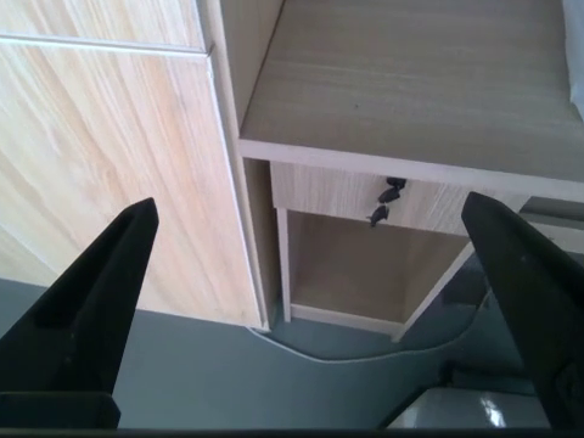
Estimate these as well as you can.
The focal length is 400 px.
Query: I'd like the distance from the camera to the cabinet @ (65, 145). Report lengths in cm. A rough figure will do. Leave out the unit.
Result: 45
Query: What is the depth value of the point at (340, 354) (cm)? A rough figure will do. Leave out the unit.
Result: 102
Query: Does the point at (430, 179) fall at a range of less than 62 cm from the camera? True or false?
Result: true
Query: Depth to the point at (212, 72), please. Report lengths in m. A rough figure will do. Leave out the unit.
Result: 0.34
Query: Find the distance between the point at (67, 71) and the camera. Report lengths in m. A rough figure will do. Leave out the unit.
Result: 0.36
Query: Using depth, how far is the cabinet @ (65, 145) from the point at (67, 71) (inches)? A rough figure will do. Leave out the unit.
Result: 5
